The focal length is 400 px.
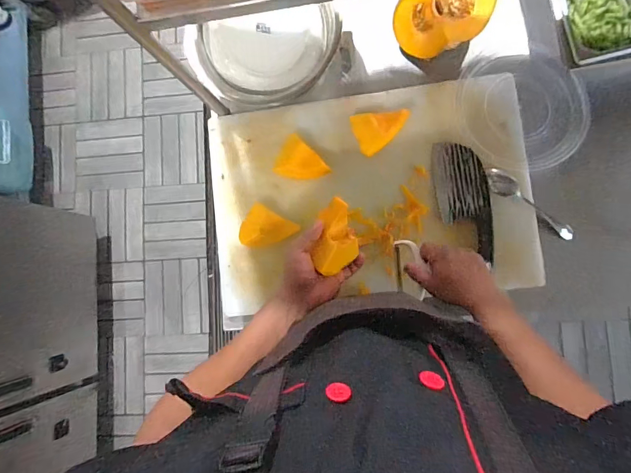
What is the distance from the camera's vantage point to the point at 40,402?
129.1 centimetres

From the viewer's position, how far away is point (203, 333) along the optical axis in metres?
1.609

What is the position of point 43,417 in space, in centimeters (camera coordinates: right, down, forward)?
(-84.2, 56.2, 129.1)

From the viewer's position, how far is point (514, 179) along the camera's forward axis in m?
0.715

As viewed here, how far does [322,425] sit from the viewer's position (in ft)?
0.928

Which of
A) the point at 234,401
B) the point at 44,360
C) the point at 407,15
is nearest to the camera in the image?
the point at 234,401

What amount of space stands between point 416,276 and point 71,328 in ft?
4.224

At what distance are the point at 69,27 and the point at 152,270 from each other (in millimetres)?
1217

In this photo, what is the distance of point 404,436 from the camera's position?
266mm

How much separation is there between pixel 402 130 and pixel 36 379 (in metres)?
1.310

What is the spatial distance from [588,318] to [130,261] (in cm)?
179.6

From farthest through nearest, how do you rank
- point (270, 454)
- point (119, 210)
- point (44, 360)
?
point (119, 210), point (44, 360), point (270, 454)

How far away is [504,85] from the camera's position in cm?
71.1

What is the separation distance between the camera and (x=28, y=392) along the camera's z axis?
4.104 ft

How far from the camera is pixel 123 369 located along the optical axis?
5.443 feet

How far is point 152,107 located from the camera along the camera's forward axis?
1.710 metres

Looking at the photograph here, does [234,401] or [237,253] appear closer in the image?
[234,401]

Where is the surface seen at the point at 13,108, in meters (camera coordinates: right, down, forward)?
(-1.243, -0.532, 1.722)

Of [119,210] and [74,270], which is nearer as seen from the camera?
[74,270]

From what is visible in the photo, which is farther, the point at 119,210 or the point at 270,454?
the point at 119,210

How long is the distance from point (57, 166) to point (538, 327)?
2.075 m

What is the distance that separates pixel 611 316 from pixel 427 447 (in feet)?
5.023

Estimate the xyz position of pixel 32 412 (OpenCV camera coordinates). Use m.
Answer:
(-0.855, 0.535, 1.259)
